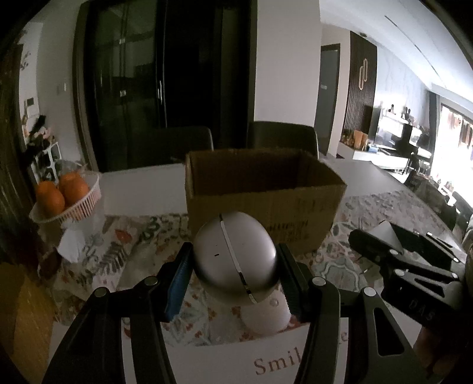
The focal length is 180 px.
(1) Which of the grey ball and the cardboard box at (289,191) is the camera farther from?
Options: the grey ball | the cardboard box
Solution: the cardboard box
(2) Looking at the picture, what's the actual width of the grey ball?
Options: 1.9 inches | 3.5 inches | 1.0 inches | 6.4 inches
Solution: 1.9 inches
